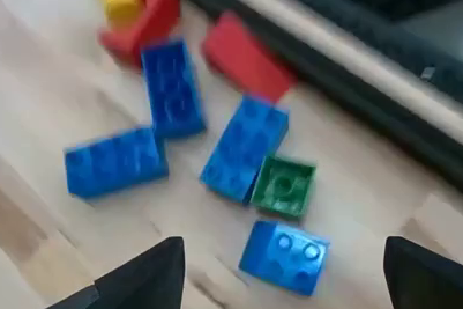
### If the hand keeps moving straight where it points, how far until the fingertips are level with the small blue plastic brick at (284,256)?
0.087 meters

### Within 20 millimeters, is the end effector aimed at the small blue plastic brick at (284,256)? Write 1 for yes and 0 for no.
0

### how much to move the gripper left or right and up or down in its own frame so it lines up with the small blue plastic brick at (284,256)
right: 0.010 meters, down: 0.052 meters

